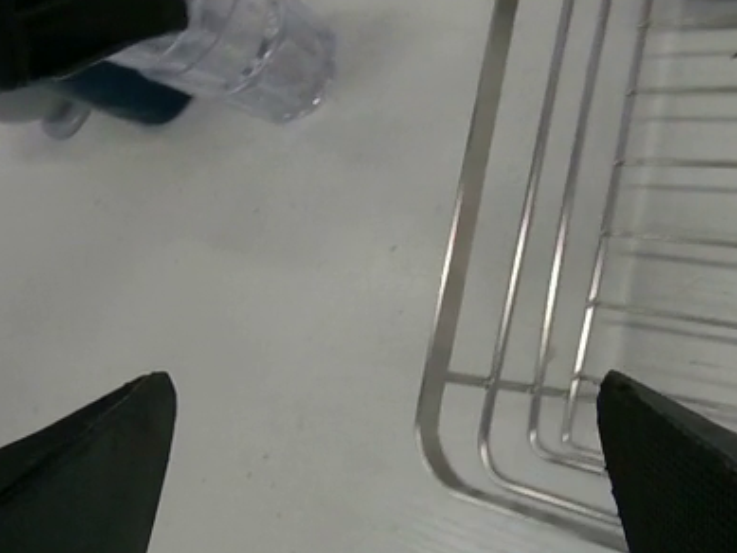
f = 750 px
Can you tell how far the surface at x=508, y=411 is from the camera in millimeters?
Around 332 mm.
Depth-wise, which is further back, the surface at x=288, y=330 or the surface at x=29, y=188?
The surface at x=29, y=188.
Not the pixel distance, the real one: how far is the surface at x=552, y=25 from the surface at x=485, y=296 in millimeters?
Around 134 mm.
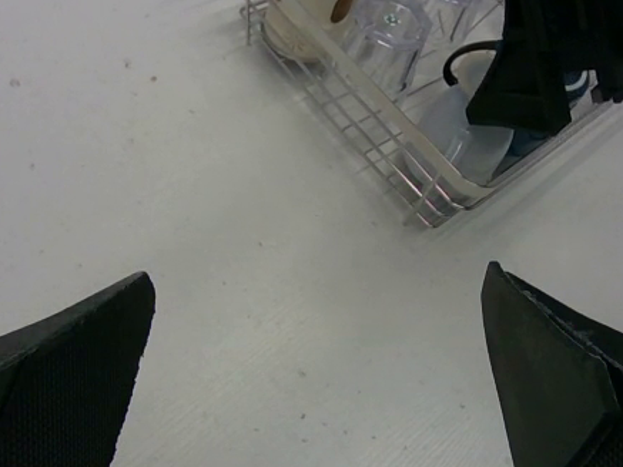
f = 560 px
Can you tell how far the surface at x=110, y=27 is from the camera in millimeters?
Around 507 mm.
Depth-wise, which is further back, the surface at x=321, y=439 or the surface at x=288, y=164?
The surface at x=288, y=164.
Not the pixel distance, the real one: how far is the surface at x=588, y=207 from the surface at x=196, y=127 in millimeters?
Around 390 mm.
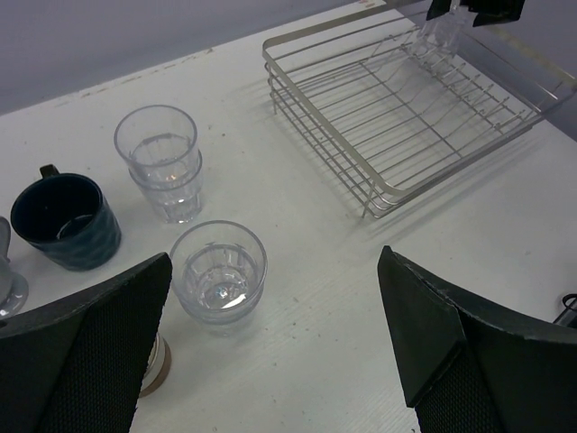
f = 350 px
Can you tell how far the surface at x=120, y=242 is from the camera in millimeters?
Around 444 mm.
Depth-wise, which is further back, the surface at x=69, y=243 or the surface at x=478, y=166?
The surface at x=478, y=166.
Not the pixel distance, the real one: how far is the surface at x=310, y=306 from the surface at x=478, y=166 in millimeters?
Around 371 mm.
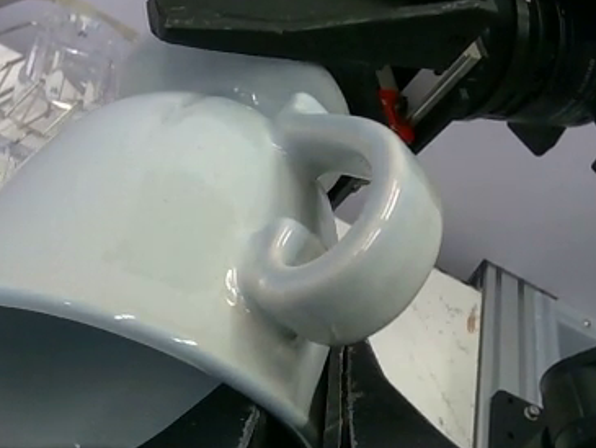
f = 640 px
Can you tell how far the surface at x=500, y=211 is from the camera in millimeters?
Around 699 mm.
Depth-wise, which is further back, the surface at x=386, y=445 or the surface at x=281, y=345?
The surface at x=281, y=345.
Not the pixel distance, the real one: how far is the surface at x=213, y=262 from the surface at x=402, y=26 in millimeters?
Around 82 mm.
